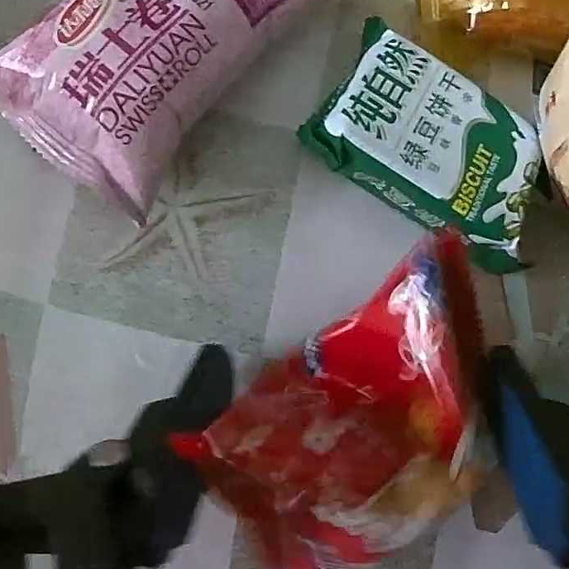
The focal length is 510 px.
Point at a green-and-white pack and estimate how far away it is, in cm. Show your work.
Location: (417, 133)
Edges: (342, 85), (526, 205)
Span in the image = √((526 − 342)² + (205 − 85)²) = 220 px
Physical span ≈ 6.2 cm
Depth = focal length × physical span / span in the image = 510 × 6.2 / 220 = 14.4 cm
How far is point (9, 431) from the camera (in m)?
0.11
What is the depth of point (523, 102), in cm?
18.4
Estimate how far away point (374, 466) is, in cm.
9.1
